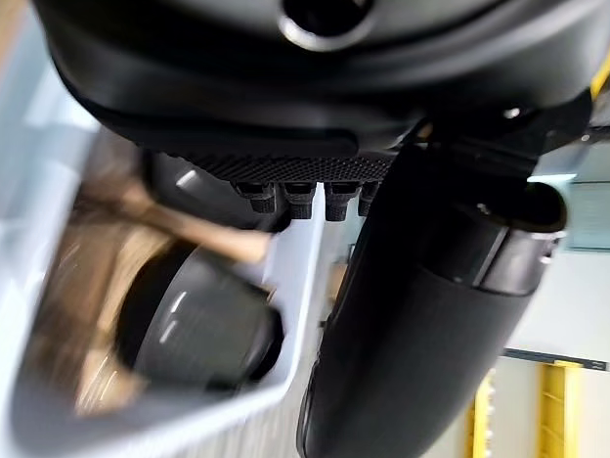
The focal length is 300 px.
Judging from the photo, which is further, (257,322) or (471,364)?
(257,322)

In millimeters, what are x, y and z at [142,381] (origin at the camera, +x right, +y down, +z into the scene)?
(-147, 138, 273)

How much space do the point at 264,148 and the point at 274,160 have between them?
0.049ft

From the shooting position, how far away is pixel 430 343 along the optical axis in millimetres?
61

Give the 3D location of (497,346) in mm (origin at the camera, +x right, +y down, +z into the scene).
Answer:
(42, 26, 61)

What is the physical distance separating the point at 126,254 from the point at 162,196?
0.07 meters

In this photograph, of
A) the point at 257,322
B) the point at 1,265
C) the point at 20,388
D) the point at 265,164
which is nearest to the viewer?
the point at 265,164

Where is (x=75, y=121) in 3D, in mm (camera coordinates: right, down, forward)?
(-145, -68, 199)

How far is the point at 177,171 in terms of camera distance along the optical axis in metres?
0.33

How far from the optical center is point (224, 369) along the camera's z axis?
359mm

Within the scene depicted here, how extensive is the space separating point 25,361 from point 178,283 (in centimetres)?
15.5

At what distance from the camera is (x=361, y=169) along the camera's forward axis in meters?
0.09

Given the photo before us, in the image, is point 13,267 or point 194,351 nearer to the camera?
point 13,267

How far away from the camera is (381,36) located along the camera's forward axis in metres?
0.04

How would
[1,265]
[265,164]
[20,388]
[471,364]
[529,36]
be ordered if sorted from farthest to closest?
[20,388]
[1,265]
[265,164]
[471,364]
[529,36]

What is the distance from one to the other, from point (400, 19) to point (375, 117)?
0.01m

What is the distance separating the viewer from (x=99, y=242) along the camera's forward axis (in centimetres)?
29.0

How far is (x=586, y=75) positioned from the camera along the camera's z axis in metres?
0.04

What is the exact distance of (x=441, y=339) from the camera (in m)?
0.06

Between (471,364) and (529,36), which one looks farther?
(471,364)

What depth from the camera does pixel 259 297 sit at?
1.383 feet

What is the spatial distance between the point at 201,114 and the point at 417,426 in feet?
0.28
